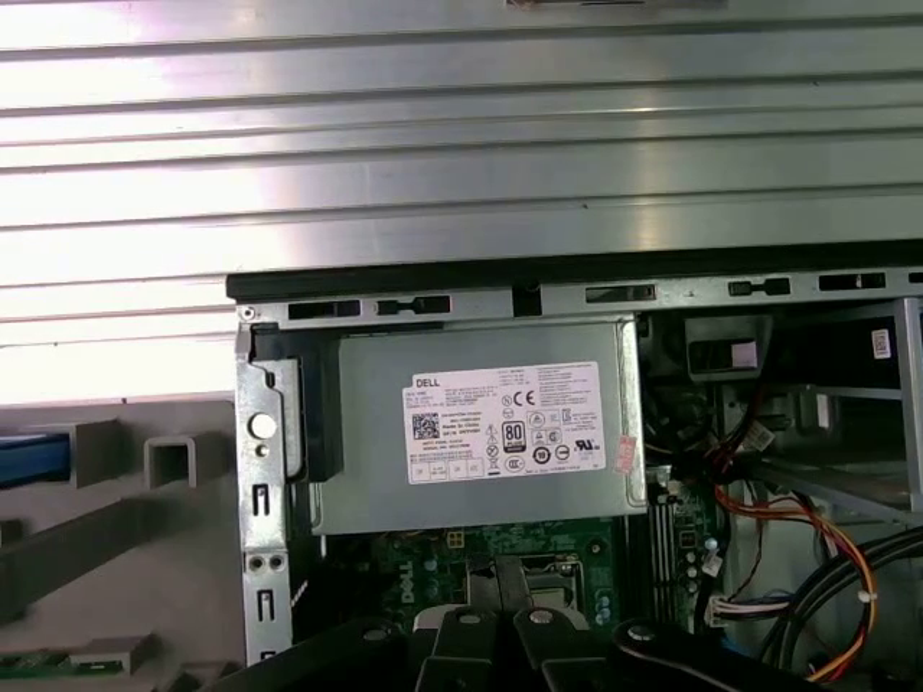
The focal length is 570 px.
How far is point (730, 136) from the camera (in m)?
0.393
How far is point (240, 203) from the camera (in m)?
0.383
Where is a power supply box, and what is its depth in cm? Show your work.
Position in the image: (476, 434)
Edge pixels: (342, 435), (639, 414)
Size in pixels = sqrt((639 - 342)**2 + (435 - 414)**2) = 298 px
Actual size ~ 11.6 cm
Depth = focal length * actual size / size in pixels = 570 * 11.6 / 298 = 22.2 cm
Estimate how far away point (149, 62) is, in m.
0.384
